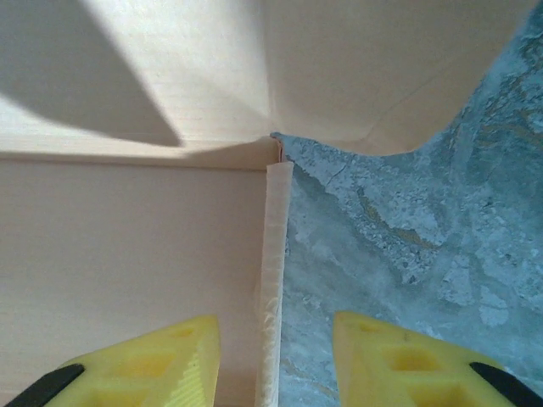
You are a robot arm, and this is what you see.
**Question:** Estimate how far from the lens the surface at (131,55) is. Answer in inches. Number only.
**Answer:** 5.1

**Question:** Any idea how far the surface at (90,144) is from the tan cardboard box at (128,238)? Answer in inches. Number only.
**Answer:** 1.7

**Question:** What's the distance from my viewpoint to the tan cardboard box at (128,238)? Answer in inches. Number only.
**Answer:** 5.4

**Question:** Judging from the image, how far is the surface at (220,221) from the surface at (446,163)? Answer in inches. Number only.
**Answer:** 3.7

